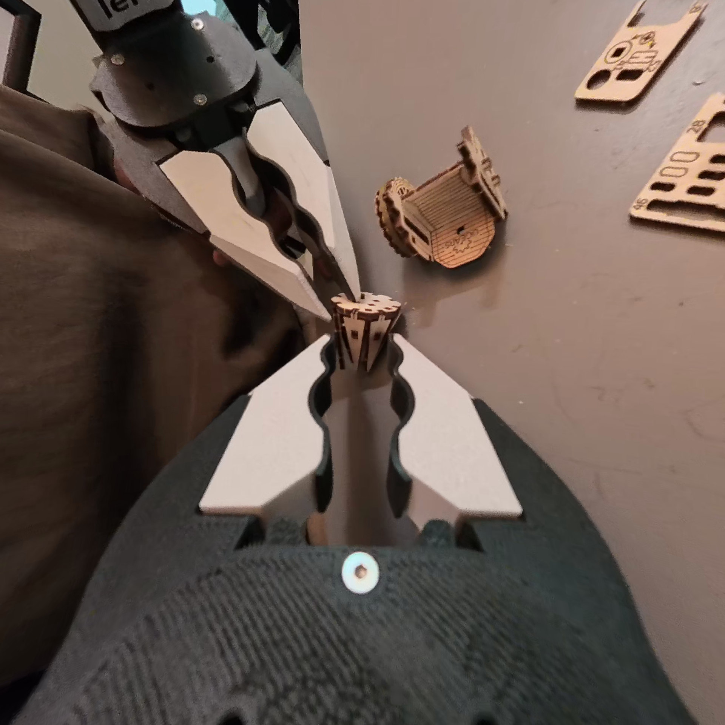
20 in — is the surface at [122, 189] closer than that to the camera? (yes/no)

Yes

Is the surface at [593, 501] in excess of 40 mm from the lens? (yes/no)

Yes

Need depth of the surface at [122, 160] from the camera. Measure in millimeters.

I'd say 137 mm.

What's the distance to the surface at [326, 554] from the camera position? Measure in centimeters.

Roughly 5.2 cm.

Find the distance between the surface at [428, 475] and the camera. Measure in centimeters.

About 7.0 cm.

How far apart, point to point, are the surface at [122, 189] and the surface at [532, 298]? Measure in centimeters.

I'd say 34.6 cm.

